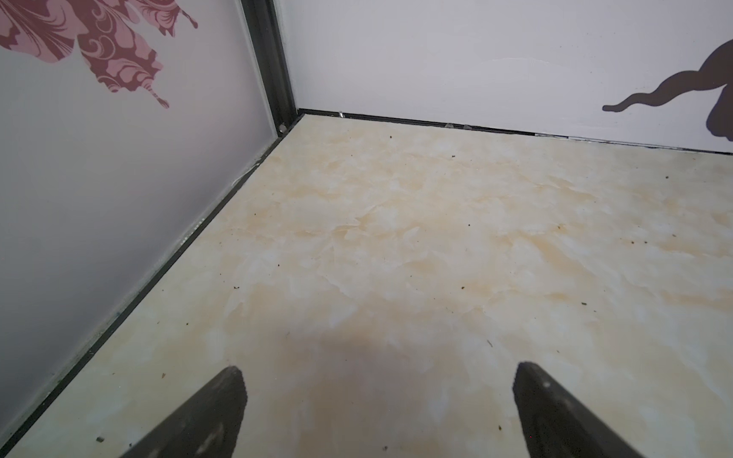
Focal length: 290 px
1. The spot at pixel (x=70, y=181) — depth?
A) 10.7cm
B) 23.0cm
B
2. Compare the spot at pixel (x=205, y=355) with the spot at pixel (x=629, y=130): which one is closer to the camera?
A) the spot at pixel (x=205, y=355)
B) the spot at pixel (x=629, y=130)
A
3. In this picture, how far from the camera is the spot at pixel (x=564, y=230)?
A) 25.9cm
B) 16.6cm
A
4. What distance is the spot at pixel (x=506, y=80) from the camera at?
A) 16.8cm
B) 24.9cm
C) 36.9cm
C
